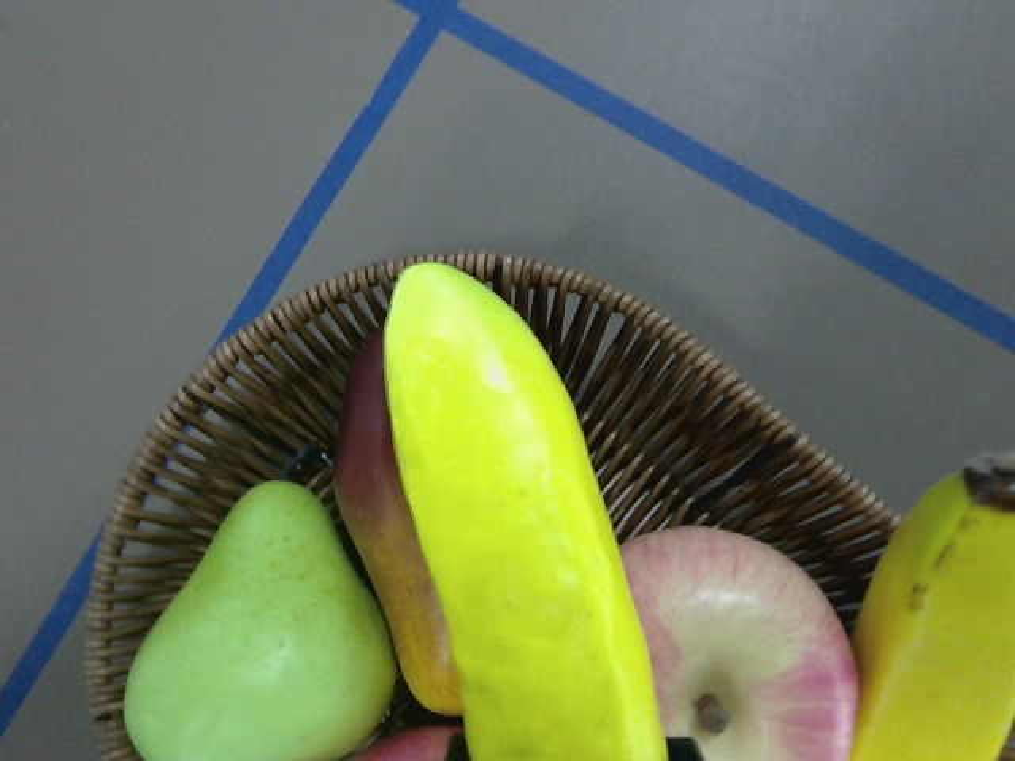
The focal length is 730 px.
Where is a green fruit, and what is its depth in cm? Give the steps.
Location: (265, 665)
Edges: (157, 621), (383, 621)
Size in the image = 383 - 157 = 226 px
Real size ≈ 6.5 cm
Depth = focal length × real size / size in the image = 730 × 6.5 / 226 = 21.0 cm
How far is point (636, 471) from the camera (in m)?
0.247
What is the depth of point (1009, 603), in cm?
16.5
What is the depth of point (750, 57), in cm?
26.8
